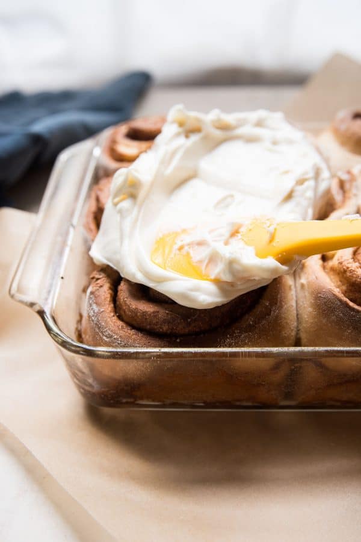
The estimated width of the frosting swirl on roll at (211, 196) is 114 mm.
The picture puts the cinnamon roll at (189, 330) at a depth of 382 mm.
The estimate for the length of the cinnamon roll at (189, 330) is 90 mm.
